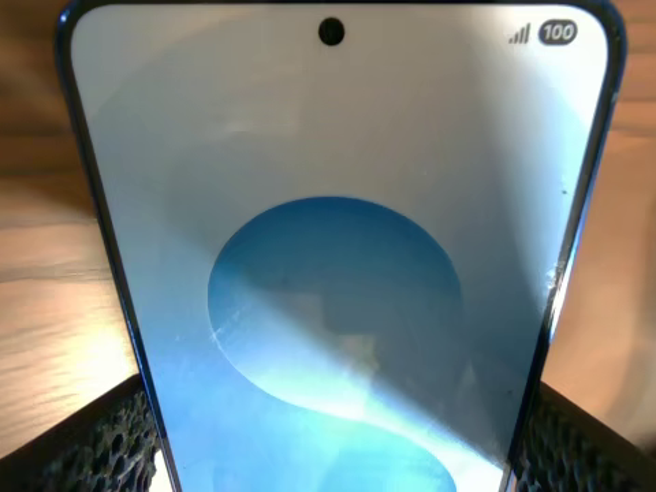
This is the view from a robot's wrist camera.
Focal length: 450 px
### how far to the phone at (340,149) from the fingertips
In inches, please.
2.2 inches

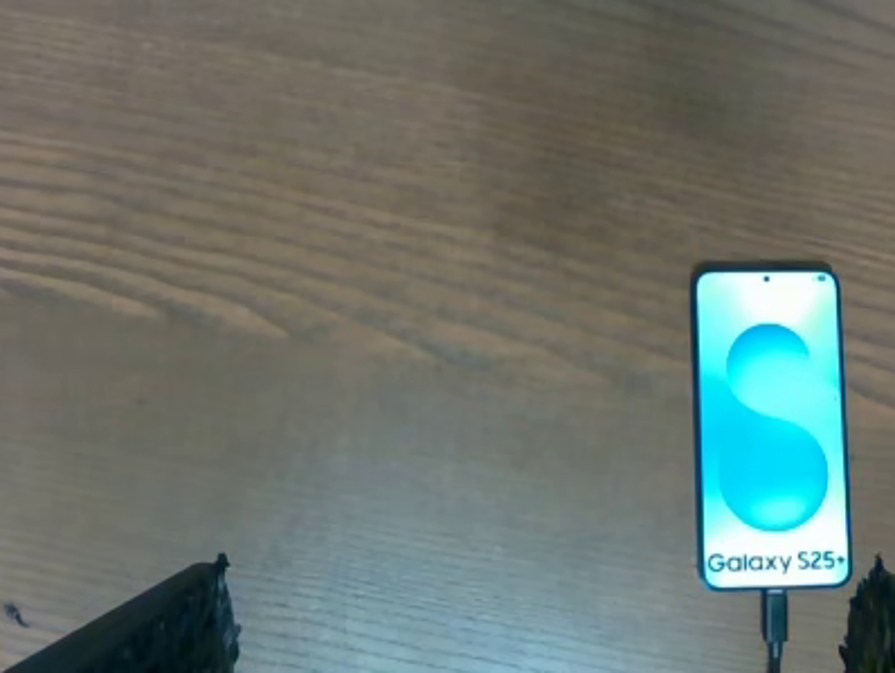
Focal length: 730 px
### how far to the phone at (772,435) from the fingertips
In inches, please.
11.3 inches

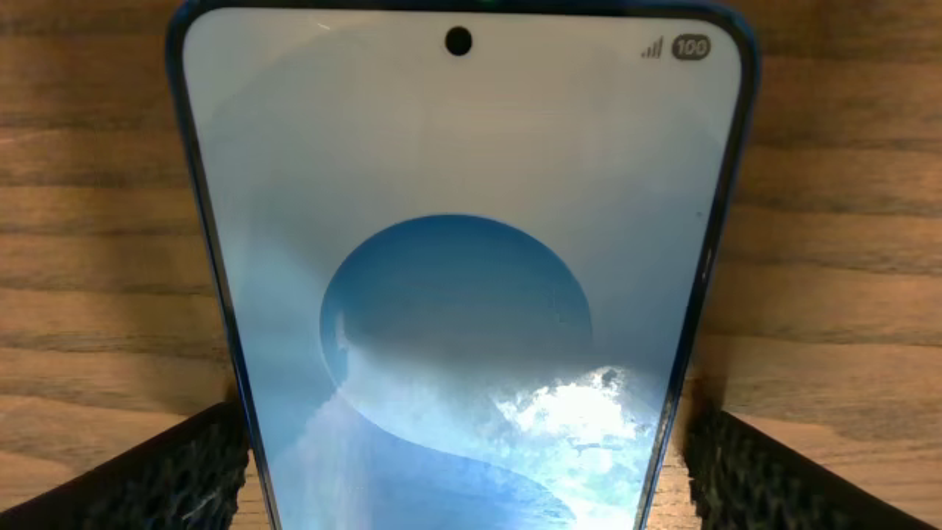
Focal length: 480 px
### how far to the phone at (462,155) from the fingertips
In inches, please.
2.3 inches

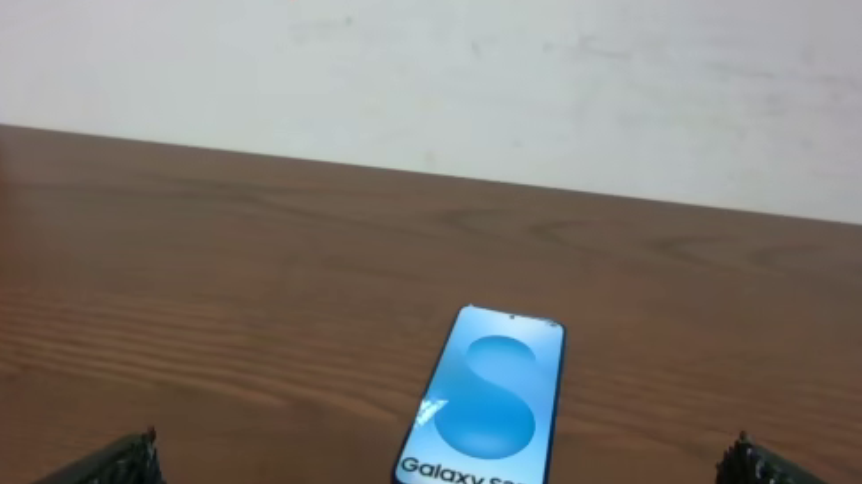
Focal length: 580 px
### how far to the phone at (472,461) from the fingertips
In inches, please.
8.1 inches

